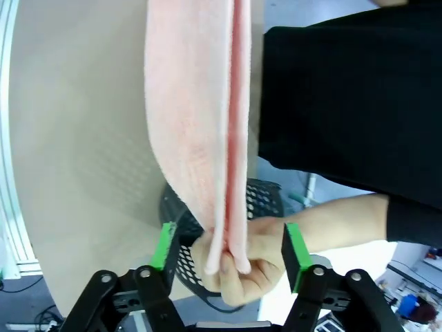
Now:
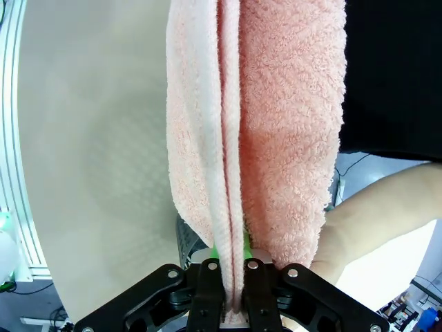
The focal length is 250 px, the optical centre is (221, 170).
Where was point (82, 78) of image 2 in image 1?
[71, 75]
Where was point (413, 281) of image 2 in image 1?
[389, 266]
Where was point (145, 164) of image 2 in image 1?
[128, 154]
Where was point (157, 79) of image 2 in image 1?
[139, 76]
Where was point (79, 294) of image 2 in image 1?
[68, 284]
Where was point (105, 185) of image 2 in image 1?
[92, 174]
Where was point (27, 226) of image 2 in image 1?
[15, 222]
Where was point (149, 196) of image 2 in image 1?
[133, 184]
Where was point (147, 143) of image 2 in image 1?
[130, 134]
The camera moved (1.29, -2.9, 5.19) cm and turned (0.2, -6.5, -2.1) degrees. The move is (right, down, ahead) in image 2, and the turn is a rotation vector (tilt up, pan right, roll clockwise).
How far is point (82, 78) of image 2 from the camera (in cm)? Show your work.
Match in image 1: (71, 75)
Lens distortion: too large to triangulate
Depth: about 40.2 cm
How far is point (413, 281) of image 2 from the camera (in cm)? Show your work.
Match in image 1: (389, 266)
Lens distortion: too large to triangulate
Depth: about 129.5 cm
